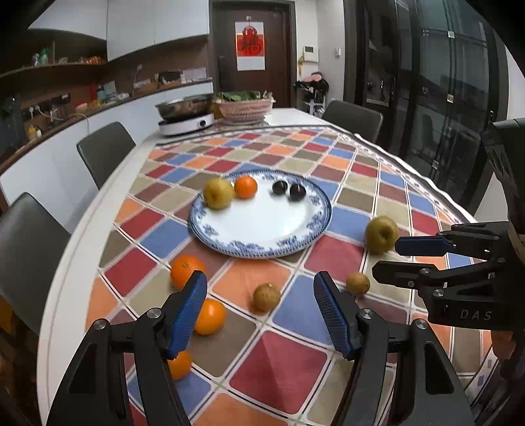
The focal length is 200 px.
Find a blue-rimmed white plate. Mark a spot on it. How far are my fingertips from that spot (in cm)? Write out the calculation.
Where the fingertips would meet: at (259, 275), depth ≈ 13.1 cm
Blue-rimmed white plate: at (262, 252), depth ≈ 23.4 cm
Ahead = object depth − fingertip depth = 23.4 − 13.1 = 10.3 cm
Right of the fingertips ≈ 0.3 cm
Down from the fingertips ≈ 0.0 cm
Distance = √(ahead² + right² + down²) = √(10.3² + 0.3² + 0.0²) = 10.3 cm
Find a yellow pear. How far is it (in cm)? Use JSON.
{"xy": [218, 193], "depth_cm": 29.5}
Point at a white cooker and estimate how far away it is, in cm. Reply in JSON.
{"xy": [185, 123], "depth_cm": 67.2}
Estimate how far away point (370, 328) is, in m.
0.065
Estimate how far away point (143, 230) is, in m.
0.291
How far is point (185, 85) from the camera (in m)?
1.463
